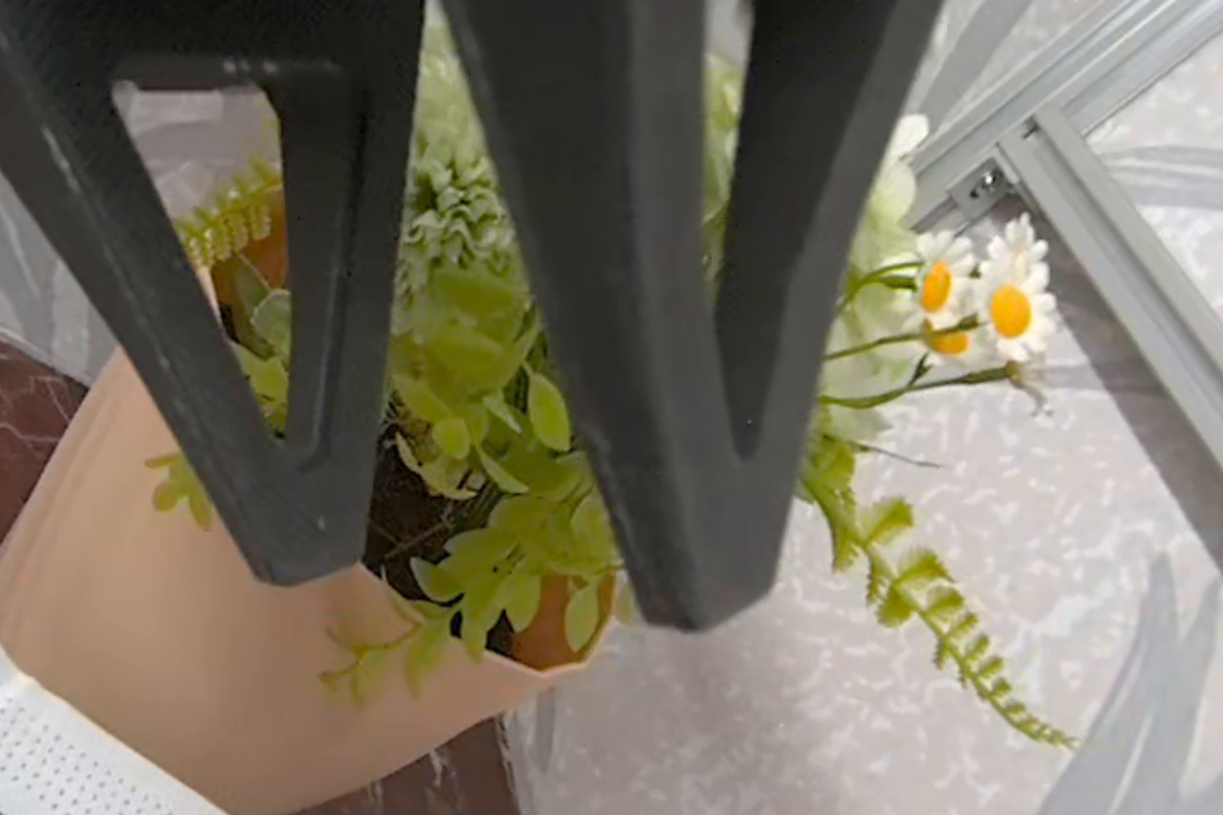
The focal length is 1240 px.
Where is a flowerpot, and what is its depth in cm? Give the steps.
Pixel: (138, 619)
Endpoints: (33, 494), (429, 750)
Span in the image = √((429 - 33)² + (750 - 494)²) = 472 px
True span ≈ 16.3 cm
Depth = focal length × true span / span in the image = 1240 × 16.3 / 472 = 42.8 cm
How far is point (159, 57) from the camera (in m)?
0.144
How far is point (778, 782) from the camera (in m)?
0.627
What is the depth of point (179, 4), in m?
0.145
